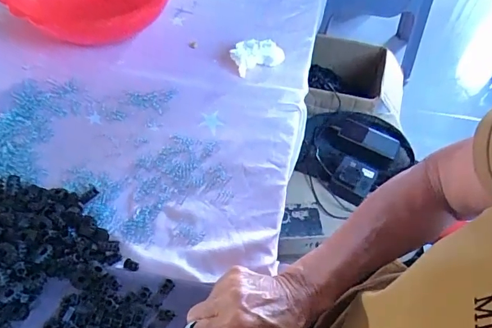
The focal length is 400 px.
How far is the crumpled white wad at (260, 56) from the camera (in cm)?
56.7
